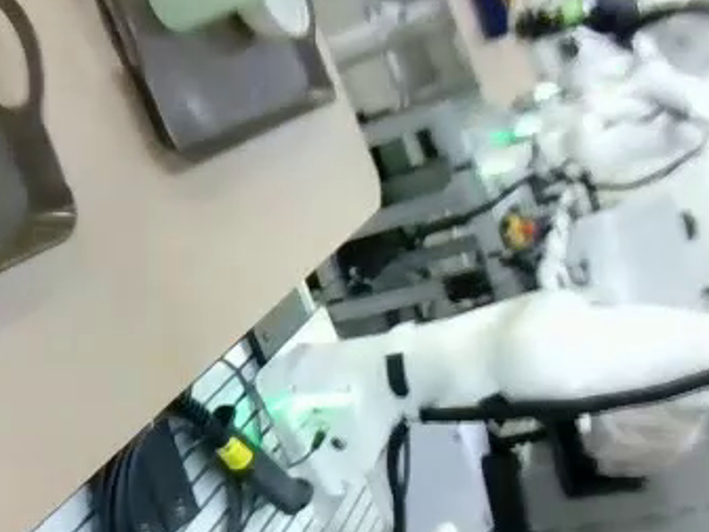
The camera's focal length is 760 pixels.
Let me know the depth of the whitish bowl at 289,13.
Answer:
0.826 meters or so.
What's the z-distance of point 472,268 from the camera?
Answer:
2.792 meters or so.
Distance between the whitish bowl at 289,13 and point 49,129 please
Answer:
Somewhere around 0.385 meters.
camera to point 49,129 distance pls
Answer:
0.523 meters.
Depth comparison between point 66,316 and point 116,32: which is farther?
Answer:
Point 116,32, by depth.
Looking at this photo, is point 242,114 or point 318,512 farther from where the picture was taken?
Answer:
Point 318,512 is farther.
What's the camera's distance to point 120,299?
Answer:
Close to 0.551 meters.
